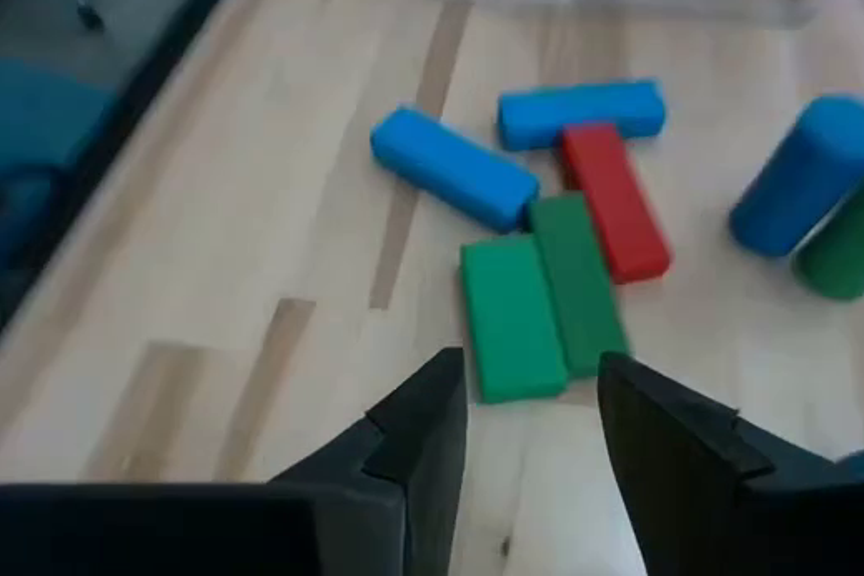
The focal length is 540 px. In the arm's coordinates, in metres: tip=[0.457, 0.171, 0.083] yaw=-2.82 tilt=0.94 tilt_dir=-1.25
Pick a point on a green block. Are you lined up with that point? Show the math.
Green block: pixel (506, 295)
Spot straight below the gripper: (523, 471)
Offset right in the image ~ -0.004 m
Offset up in the image ~ 0.059 m
Image right, in the arm's axes = (cos(yaw), sin(yaw)) = (cos(-2.82), sin(-2.82)) = (-0.949, -0.316)
Image up, in the arm's axes = (-sin(yaw), cos(yaw)) = (0.316, -0.949)
Move = offset right * image right + offset up * image up = -0.004 * (-0.949, -0.316) + 0.059 * (0.316, -0.949) = (0.022, -0.055) m
Goal = tip + move = (0.457, 0.171) + (0.022, -0.055) = (0.479, 0.116) m
Length of the move = sqrt(0.022**2 + (-0.055)**2) = 0.059 m
Lined up (within 0.02 m)? 0.059 >= 0.02, so no
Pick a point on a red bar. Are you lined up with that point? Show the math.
Red bar: pixel (636, 252)
Spot straight below the gripper: (523, 471)
Offset right in the image ~ 0.046 m
Offset up in the image ~ 0.077 m
Image right, in the arm's axes = (cos(yaw), sin(yaw)) = (cos(-2.82), sin(-2.82)) = (-0.949, -0.316)
Image up, in the arm's axes = (-sin(yaw), cos(yaw)) = (0.316, -0.949)
Move = offset right * image right + offset up * image up = 0.046 * (-0.949, -0.316) + 0.077 * (0.316, -0.949) = (-0.019, -0.088) m
Goal = tip + move = (0.457, 0.171) + (-0.019, -0.088) = (0.438, 0.083) m
Length of the move = sqrt((-0.019)**2 + (-0.088)**2) = 0.090 m
Lined up (within 0.02 m)? 0.090 >= 0.02, so no
